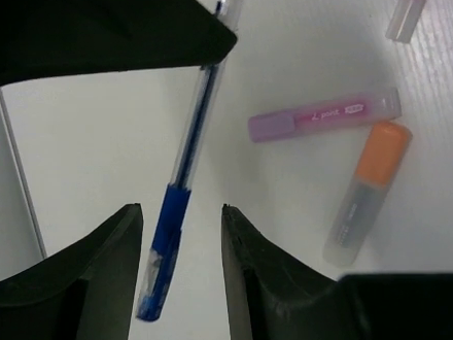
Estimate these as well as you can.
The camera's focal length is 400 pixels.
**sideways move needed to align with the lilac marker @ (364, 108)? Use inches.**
From here, 5 in right.

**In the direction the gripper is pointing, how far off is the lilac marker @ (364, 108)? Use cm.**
About 13 cm, forward only.

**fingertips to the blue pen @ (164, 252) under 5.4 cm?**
yes

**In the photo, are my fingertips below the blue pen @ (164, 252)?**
No.

